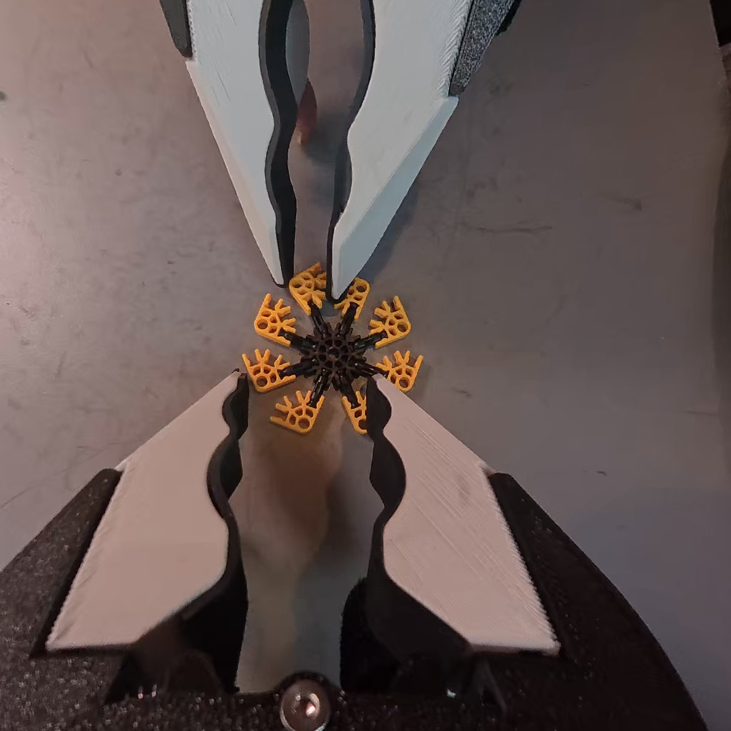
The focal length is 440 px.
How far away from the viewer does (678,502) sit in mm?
166

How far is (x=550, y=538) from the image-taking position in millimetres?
80

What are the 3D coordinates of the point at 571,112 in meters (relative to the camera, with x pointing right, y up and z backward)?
(0.080, 0.099, -0.206)

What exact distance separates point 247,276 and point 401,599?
5.05 inches

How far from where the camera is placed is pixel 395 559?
0.072 metres

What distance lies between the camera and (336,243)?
13.9 cm

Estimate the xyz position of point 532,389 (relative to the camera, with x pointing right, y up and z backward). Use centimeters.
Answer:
(5.9, -1.1, -17.0)

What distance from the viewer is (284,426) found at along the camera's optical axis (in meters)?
0.147

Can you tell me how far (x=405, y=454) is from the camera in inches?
3.95

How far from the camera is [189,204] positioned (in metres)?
0.167

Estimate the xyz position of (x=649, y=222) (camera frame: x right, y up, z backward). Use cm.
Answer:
(10.8, 5.3, -19.8)

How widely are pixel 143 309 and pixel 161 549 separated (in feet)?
0.351

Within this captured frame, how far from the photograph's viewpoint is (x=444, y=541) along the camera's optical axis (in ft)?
0.254

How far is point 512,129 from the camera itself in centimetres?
19.9

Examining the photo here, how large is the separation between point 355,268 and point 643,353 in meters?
0.114
